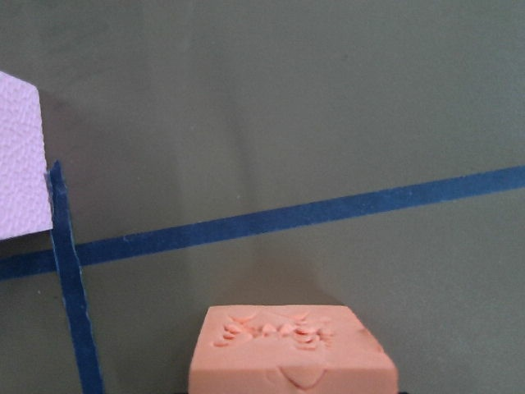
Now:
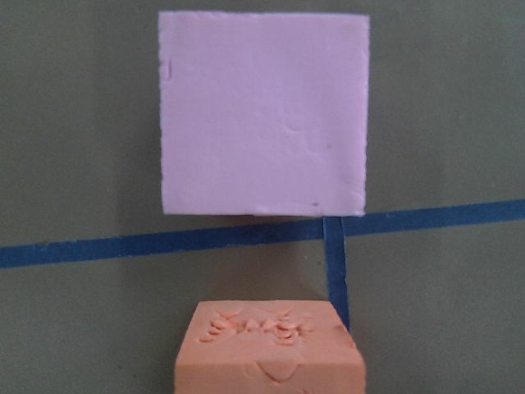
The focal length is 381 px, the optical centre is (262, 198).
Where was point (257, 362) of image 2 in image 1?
moved
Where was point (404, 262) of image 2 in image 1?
[149, 288]
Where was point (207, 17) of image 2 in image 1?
out of view
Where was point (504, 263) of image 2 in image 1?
[263, 280]
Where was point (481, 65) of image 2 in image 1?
[208, 70]
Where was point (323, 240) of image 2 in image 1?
[56, 272]
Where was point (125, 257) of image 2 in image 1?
out of view
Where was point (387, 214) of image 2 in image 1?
[124, 238]
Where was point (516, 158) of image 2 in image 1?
[261, 165]
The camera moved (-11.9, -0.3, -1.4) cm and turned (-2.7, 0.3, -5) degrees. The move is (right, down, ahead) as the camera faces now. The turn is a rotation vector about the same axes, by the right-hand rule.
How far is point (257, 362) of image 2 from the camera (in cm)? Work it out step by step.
Same point in image 1: it moved, so can't triangulate
Depth by eye ~ 11.9 cm
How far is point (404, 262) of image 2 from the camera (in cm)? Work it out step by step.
Same point in image 1: (149, 288)
Lens distortion: small
Without the rotation = (149, 288) rotated by (2.7, -0.3, 5) degrees = (141, 259)
Disparity in x = 141 - 404 = -263 px
Pixels from centre = 141 - 262 = -121 px
Depth = (focal length * move right - pixels from centre * move ahead) / disparity = (381 * (-11.9) - (-121) * (-1.4)) / (-263) = (-4533.9 - 169.4) / (-263) = -4703.3 / (-263) = 17.9 cm
